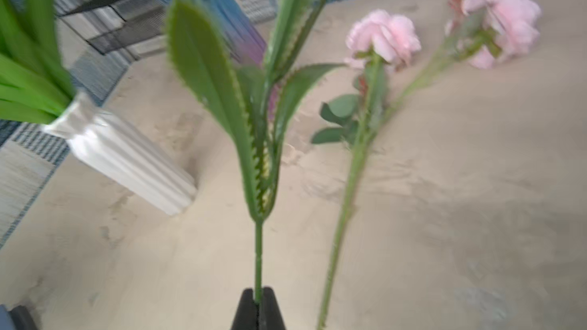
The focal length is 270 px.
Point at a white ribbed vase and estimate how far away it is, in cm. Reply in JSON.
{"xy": [105, 141], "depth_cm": 28.3}
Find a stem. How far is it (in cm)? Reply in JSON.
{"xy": [258, 288], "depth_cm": 9.3}
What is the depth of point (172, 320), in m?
0.30
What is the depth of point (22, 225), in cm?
58.3
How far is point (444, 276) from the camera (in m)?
0.21
